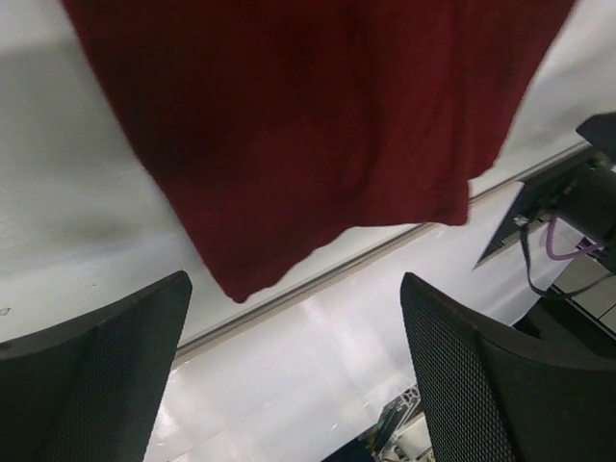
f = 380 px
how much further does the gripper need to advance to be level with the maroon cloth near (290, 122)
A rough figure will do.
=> 2 in
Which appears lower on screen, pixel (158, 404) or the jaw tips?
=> pixel (158, 404)
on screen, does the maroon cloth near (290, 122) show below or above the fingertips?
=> above
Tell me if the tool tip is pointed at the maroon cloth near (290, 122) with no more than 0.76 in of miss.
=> no
